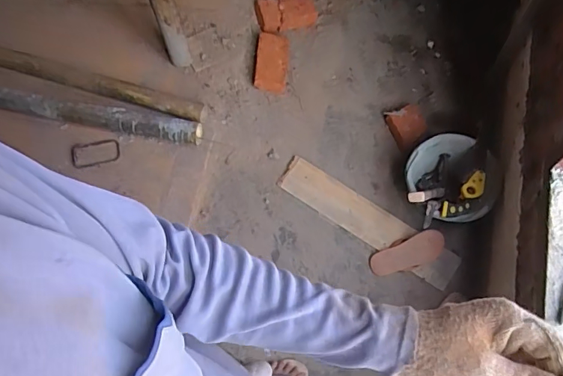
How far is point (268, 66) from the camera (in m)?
1.550
